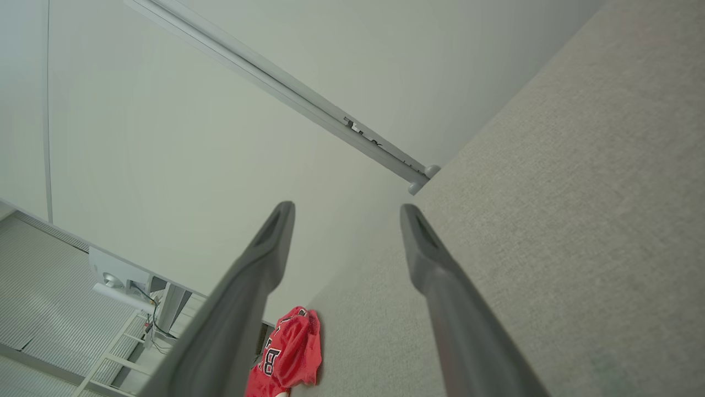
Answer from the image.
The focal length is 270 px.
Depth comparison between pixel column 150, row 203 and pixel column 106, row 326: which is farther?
pixel column 106, row 326
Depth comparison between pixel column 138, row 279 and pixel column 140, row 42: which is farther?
pixel column 138, row 279
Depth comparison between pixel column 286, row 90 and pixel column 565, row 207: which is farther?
pixel column 286, row 90
